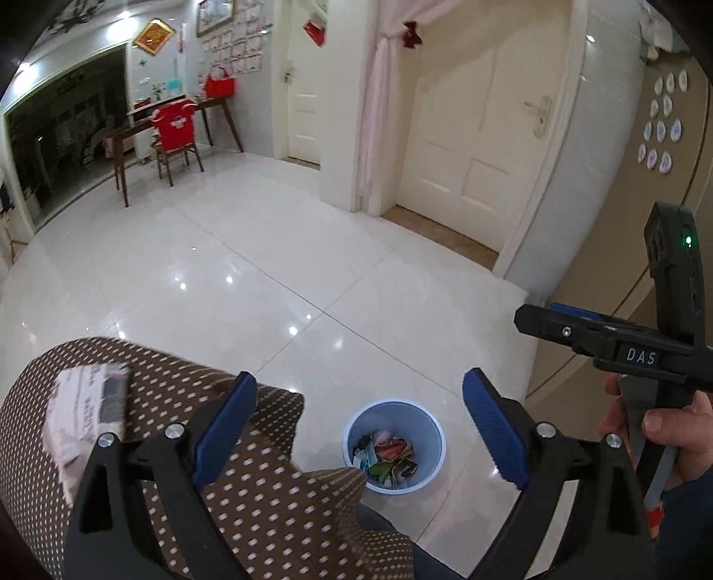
Is the camera more than 50 centimetres away from the spot at pixel (398,449)?

Yes

quick q: the spot at pixel (239,267) under 200 centimetres from the cam?

Yes

Distance of the brown polka-dot tablecloth at (250,495) from the lens? Give it in centimeters. A rough figure will do.

About 14 centimetres

Of the spot at pixel (227,188) and the spot at pixel (566,294), which sits deeper in the scene?

The spot at pixel (227,188)

